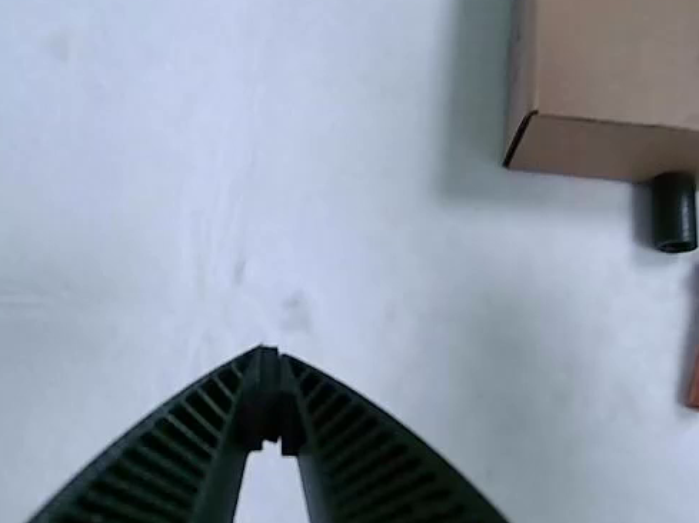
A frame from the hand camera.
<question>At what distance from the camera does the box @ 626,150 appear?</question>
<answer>28.2 cm</answer>
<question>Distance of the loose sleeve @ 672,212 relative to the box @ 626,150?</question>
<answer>3.6 cm</answer>
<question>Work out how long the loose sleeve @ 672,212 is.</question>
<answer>3.7 cm</answer>
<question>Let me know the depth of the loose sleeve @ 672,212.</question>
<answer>28.8 cm</answer>
